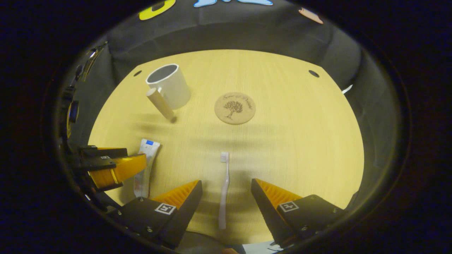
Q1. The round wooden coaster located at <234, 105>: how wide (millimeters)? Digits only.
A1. 96

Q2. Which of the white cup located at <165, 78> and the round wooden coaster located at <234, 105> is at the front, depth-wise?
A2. white cup

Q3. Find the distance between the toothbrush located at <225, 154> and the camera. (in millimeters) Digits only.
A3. 209

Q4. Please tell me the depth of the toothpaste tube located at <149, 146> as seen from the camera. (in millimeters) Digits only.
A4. 199

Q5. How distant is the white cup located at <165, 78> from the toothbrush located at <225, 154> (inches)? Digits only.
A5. 7.9

